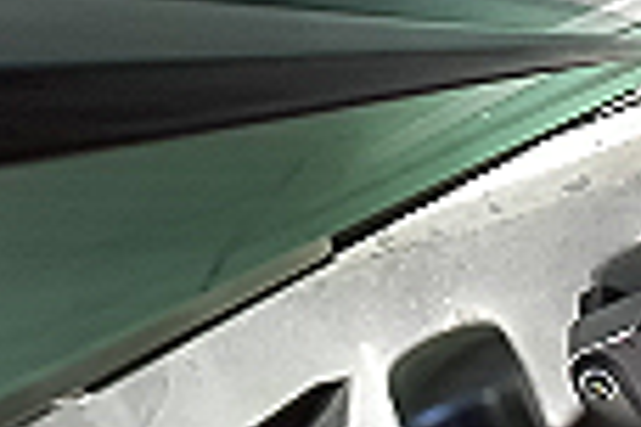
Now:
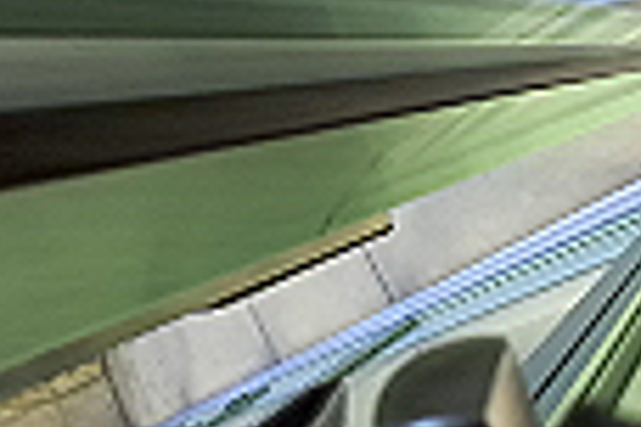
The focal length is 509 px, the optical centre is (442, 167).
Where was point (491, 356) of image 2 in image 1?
on the gripper
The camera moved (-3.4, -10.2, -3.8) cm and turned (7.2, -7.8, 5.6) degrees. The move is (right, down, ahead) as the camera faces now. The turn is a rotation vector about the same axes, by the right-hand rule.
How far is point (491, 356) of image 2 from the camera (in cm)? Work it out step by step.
In image 1: it moves with the camera, so can't triangulate
Depth ~ 9.2 cm
